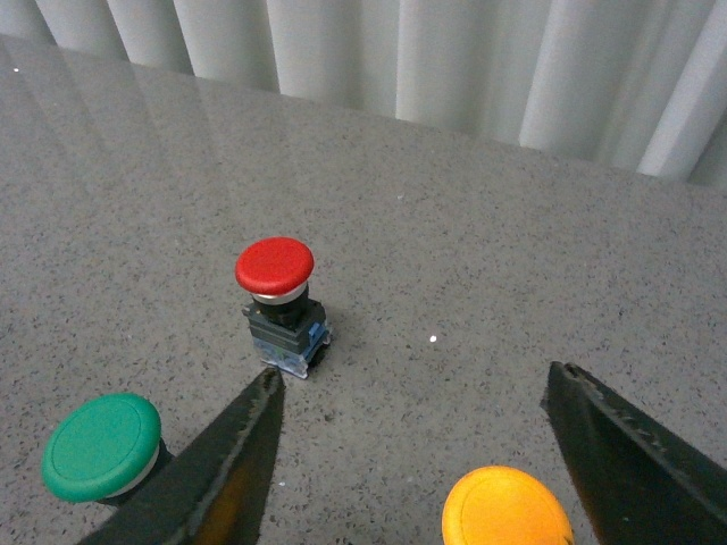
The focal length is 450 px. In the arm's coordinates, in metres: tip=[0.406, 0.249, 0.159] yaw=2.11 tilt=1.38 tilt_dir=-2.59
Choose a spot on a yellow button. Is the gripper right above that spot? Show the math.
Yellow button: at (507, 511)
Spot straight below the gripper: below the image
Error right in the image ≈ 0.033 m
Error up in the image ≈ -0.003 m
Image right, in the arm's axes = (cos(yaw), sin(yaw)) = (cos(2.11), sin(2.11)) = (-0.513, 0.858)
Image up, in the arm's axes = (-sin(yaw), cos(yaw)) = (-0.858, -0.513)
Move = error right × image right + error up × image up = 0.033 × (-0.513, 0.858) + (-0.003) × (-0.858, -0.513) = (-0.014, 0.030) m
Goal = tip + move = (0.406, 0.249) + (-0.014, 0.030) = (0.392, 0.279) m
Length of the move = √((-0.014)² + 0.030²) = 0.033 m
Lined up (within 0.02 m)? 0.033 ≥ 0.02, so no
